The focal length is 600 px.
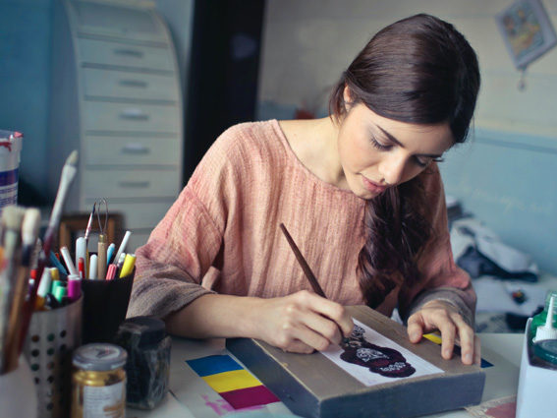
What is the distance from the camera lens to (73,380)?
0.63m

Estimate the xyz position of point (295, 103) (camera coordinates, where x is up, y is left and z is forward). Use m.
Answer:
(0.58, -0.09, 3.33)

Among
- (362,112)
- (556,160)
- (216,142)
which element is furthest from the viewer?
(556,160)

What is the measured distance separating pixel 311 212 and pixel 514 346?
47 cm

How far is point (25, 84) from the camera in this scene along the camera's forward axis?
3.33 m

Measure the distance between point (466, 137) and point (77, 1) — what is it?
8.65 feet

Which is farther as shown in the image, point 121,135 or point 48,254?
point 121,135

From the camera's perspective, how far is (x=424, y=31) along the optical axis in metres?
0.97

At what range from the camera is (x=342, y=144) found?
109 centimetres

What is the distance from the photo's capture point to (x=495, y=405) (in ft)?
2.86

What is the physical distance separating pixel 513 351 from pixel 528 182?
148cm

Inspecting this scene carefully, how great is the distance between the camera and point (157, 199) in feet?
10.9

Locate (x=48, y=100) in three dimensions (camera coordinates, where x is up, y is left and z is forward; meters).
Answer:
(0.61, 1.30, 3.42)

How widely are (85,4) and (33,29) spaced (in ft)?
1.18

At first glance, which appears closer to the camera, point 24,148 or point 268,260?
point 268,260

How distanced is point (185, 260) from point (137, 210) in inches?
88.5

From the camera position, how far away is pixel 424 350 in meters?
0.92

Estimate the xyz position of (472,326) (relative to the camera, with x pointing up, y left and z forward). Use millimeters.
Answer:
(-227, -376, 1166)

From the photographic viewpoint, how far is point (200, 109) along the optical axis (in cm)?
345

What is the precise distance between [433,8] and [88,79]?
171cm

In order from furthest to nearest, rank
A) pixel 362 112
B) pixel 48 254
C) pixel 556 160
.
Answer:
pixel 556 160
pixel 362 112
pixel 48 254

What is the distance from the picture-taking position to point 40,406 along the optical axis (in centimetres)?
65
